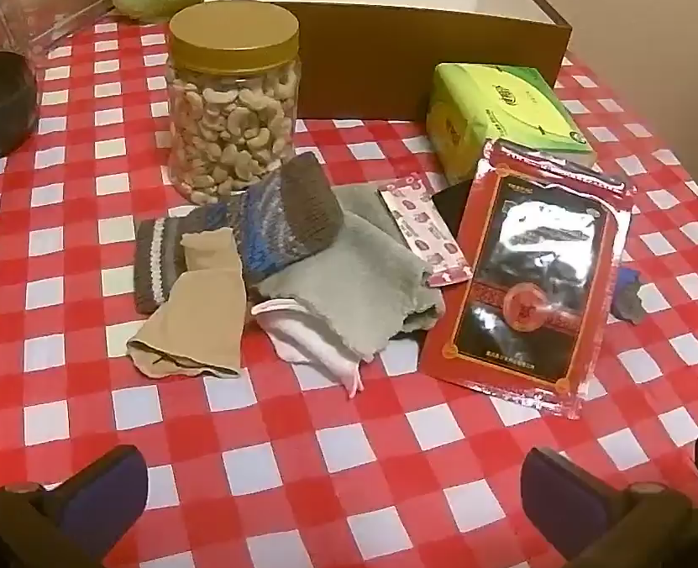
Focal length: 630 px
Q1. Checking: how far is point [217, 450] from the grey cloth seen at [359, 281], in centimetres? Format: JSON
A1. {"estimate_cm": 13.2}

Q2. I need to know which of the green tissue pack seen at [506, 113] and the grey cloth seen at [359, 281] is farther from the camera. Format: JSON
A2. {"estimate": "green tissue pack"}

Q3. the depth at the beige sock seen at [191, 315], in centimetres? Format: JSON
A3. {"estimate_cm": 36.4}

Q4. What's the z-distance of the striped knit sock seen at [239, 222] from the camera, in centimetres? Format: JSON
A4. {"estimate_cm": 41.3}

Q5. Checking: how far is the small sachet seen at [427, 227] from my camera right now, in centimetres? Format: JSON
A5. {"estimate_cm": 40.4}

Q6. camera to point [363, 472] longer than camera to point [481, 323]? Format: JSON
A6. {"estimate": false}

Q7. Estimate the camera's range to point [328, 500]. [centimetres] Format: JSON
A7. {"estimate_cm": 31.9}

